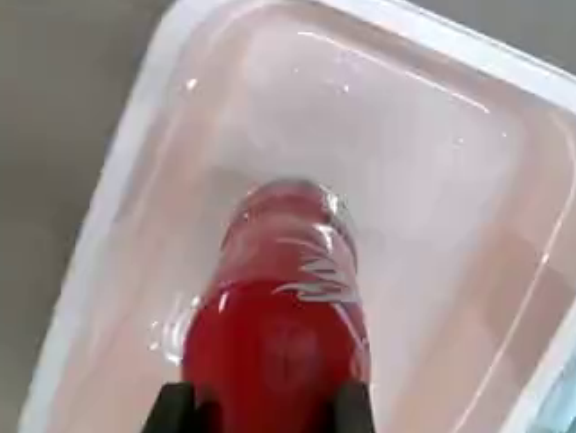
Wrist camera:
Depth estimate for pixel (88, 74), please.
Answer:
17.8 in
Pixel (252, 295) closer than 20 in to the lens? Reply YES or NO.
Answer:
YES
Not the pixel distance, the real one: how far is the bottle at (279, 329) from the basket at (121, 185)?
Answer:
7.3 in
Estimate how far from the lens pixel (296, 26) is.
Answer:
16.8 in
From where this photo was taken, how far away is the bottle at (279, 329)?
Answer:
6.6 in
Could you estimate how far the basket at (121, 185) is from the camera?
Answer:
13.0 in
